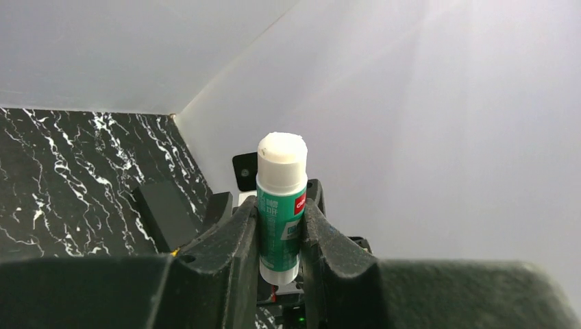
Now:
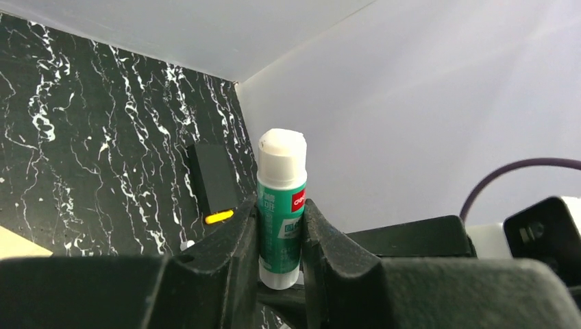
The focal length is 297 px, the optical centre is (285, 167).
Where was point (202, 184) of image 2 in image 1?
[155, 224]
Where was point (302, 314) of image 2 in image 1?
moved
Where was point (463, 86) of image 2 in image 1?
[380, 76]
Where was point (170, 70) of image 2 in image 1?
[98, 118]
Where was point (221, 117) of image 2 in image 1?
[164, 152]
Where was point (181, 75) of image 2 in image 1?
[111, 121]
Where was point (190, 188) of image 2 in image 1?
[145, 231]
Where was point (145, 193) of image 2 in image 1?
[95, 249]
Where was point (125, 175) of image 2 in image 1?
[68, 236]
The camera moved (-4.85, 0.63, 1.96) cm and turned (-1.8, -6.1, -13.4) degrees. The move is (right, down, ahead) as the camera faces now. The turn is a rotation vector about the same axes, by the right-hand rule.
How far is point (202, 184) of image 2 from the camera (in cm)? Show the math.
Same point in image 1: (155, 224)
Lens distortion: small
Without the rotation = (155, 224) rotated by (1.8, 6.1, 13.4) degrees = (183, 186)
Shift in x = 183 - 202 = -19 px
Pixels from centre = 183 - 285 = -102 px
Depth = (focal length * move right - pixels from centre * move ahead) / shift = (297 * (-4.85) - (-102) * 1.96) / (-19) = (-1440.45 - (-199.92)) / (-19) = -1240.53 / (-19) = 65.3 cm
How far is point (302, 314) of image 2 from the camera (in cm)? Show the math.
Same point in image 1: it moved, so can't triangulate
Depth by eye ~ 16.3 cm
